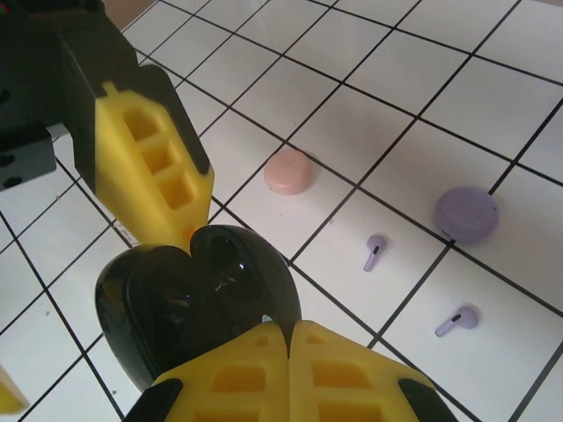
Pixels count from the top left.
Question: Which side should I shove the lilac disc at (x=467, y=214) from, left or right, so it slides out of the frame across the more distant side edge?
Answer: right

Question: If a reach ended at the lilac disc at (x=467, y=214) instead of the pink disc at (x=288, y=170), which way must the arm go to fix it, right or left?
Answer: left

